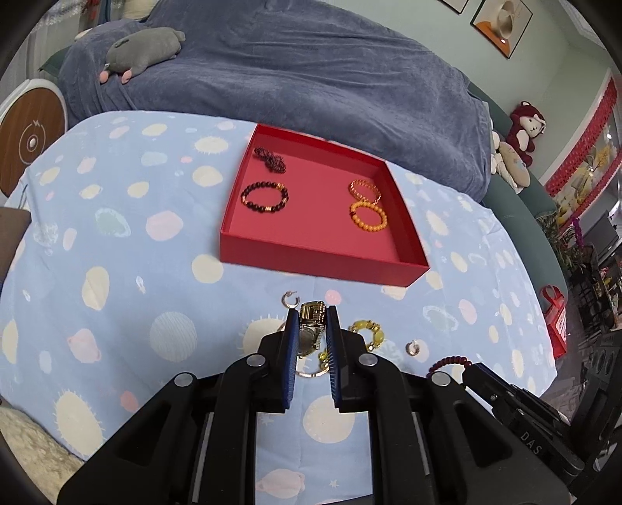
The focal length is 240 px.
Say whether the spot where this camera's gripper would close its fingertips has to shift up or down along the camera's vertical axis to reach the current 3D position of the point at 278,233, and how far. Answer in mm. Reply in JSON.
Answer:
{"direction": "up", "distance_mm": 57}

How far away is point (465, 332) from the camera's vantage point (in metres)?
0.293

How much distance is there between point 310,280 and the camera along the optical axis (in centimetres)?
26.5

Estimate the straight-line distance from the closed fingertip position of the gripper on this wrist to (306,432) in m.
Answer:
0.130

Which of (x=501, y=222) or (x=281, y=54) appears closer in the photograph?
(x=281, y=54)

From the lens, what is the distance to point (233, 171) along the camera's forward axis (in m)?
0.331

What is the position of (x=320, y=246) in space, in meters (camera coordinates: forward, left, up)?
(0.298, -0.011, 0.007)

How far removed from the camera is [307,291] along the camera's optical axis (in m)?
0.256

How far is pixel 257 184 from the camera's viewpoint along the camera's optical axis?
0.320m

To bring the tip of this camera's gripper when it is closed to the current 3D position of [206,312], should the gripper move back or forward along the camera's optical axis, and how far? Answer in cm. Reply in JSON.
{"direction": "forward", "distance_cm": 7.5}

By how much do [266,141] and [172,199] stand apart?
188 mm

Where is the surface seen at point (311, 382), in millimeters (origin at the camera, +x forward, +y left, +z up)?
(198, 0, -121)

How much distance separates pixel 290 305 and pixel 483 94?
211.0cm

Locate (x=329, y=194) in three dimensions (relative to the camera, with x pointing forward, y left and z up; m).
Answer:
(0.368, -0.027, 0.092)

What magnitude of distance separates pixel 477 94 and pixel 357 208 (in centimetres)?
184.7

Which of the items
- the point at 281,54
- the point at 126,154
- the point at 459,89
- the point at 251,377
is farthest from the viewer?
the point at 459,89

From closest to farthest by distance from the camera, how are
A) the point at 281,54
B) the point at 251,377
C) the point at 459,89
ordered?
the point at 251,377 → the point at 281,54 → the point at 459,89

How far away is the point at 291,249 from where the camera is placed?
0.226 metres

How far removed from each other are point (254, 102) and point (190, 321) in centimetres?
80.8

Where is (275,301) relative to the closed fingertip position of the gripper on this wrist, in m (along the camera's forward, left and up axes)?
(0.106, 0.036, -0.015)

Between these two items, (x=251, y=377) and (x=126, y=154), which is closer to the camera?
(x=251, y=377)

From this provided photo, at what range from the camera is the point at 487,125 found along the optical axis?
3.473ft

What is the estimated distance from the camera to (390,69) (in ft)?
3.194

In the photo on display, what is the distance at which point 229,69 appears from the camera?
78.5 centimetres

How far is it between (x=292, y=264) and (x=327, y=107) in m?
0.791

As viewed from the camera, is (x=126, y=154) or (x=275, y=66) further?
(x=275, y=66)

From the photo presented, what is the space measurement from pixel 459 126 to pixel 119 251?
1572 millimetres
